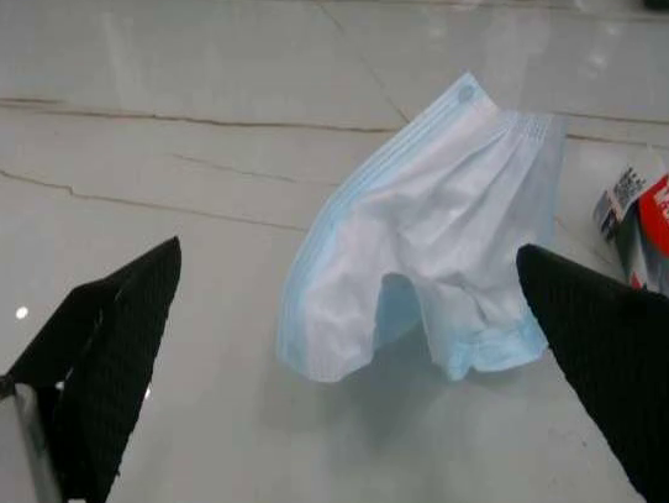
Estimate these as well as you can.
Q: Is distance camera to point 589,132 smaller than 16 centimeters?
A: No
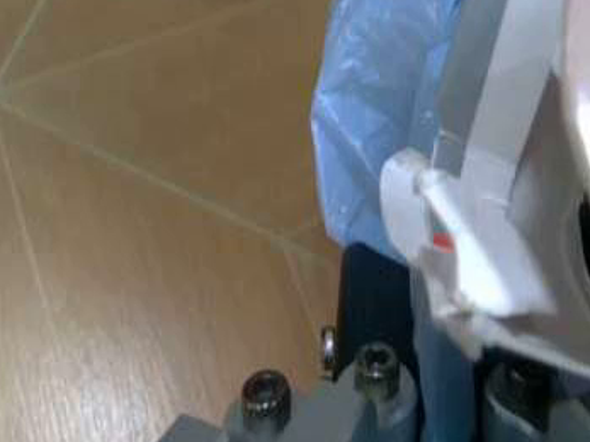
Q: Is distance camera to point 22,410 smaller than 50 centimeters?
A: Yes
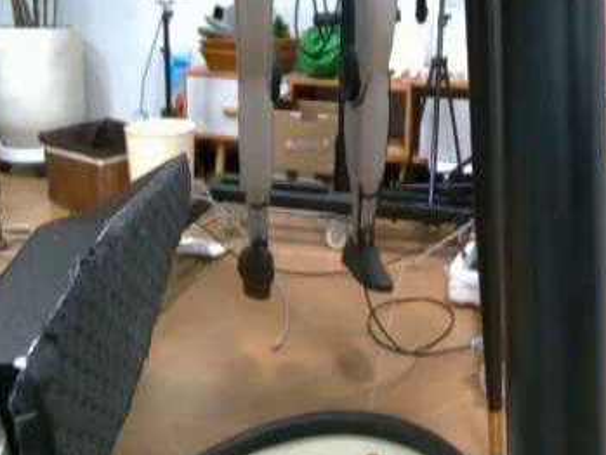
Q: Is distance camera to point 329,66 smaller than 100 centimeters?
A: No
